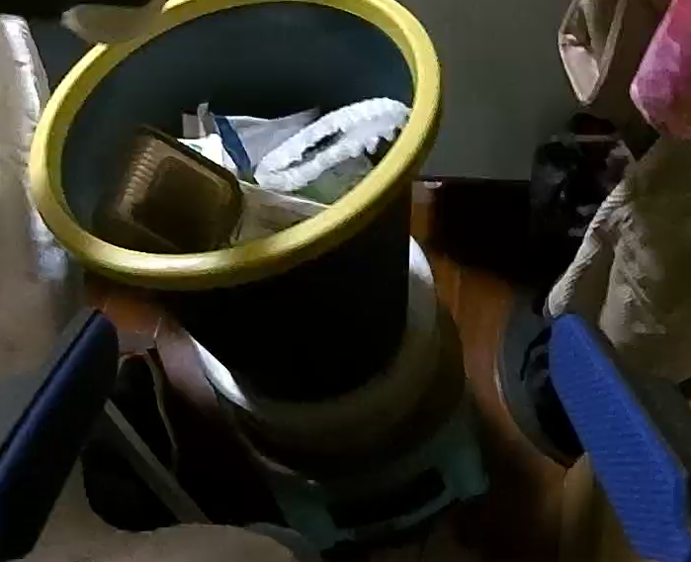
Measure the spot at (116, 220) to the spot at (586, 101), straight line. Measure in cm.
Around 28 cm.
Camera distance of the spot at (193, 515), in cm?
Around 64 cm.
Camera-to-dark tray at (166, 190) range, in cm? Write "unknown" for anything that's not in the picture.
Around 32 cm.
